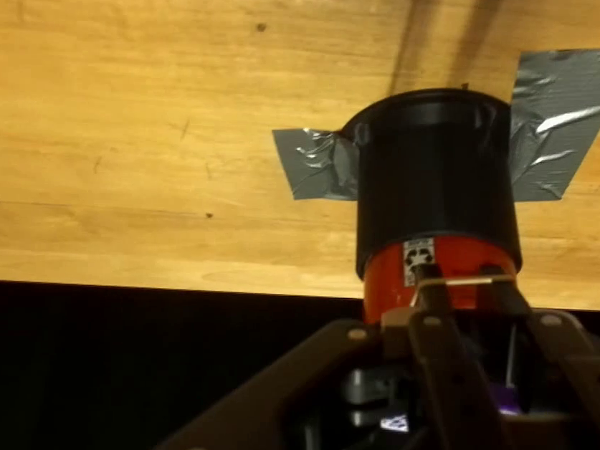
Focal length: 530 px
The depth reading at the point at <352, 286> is 464 mm.
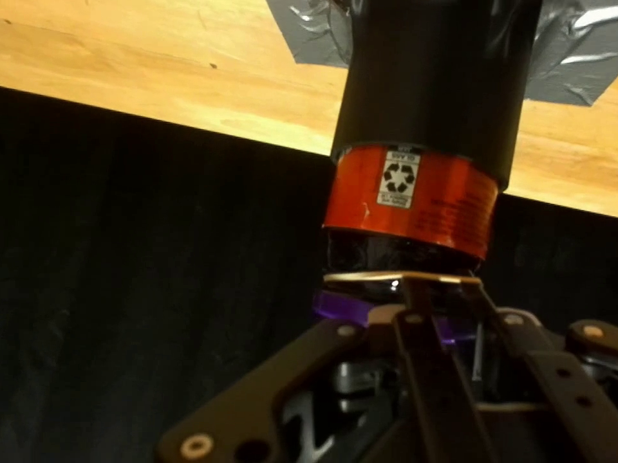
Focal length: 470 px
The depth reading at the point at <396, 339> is 116 mm.
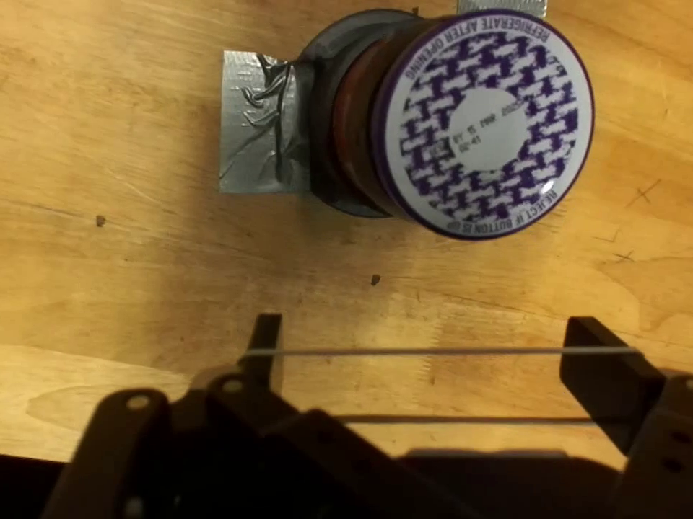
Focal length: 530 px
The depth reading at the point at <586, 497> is 87 mm.
